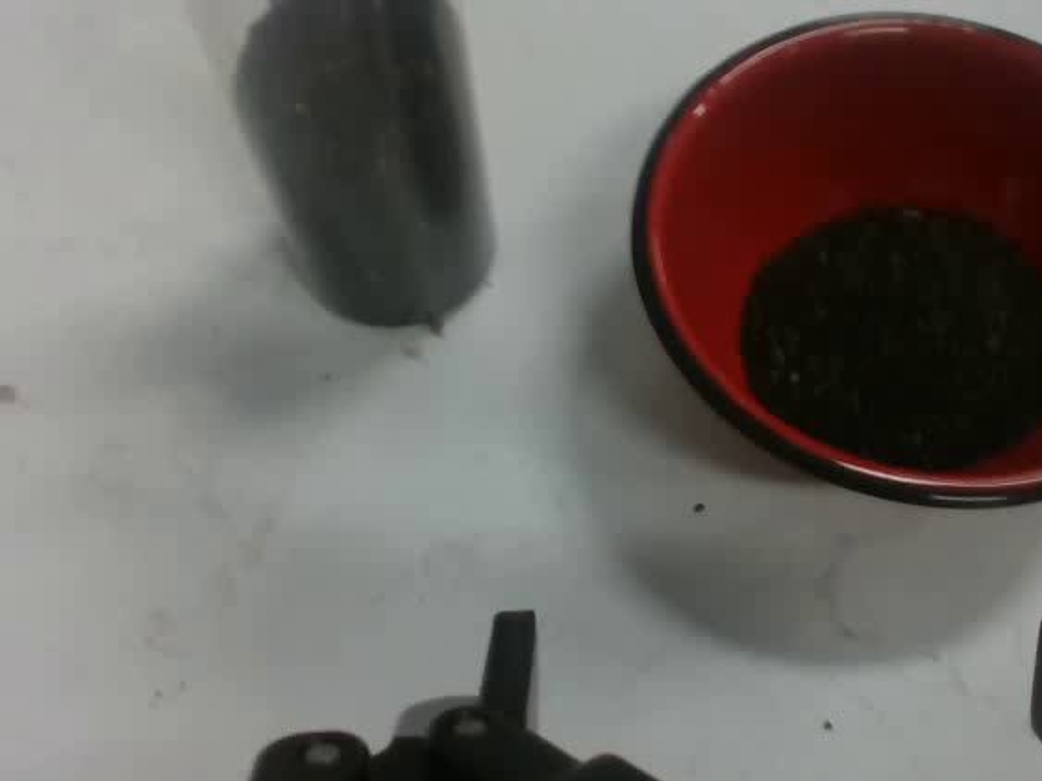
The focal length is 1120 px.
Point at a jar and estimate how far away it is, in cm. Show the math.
Pixel: (372, 156)
Edge pixels: (269, 180), (479, 144)
Span in the image = √((479 − 269)² + (180 − 144)²) = 213 px
Physical span ≈ 5.8 cm
Distance from the camera = focal length × physical span ÷ span in the image = 1120 × 5.8 ÷ 213 = 30.5 cm
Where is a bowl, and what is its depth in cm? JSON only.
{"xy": [920, 250], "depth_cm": 34.8}
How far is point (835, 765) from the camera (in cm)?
29.9
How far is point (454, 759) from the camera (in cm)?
12.9
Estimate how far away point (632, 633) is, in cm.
31.4
